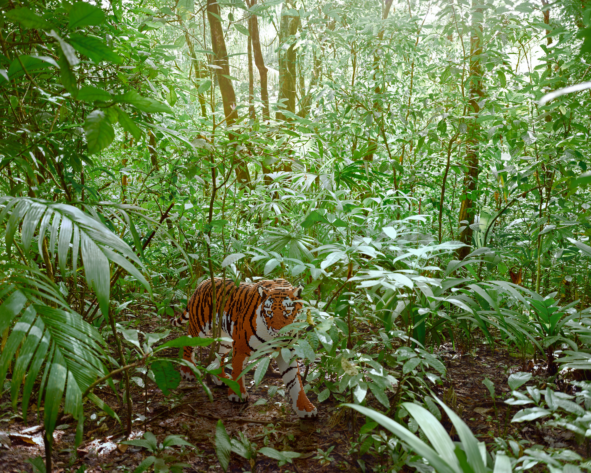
Kindly provide the distance between the green stem seen at (124, 372) and the lego tiger sculpture seen at (247, 330). [m] Round it. Just the number.
0.8

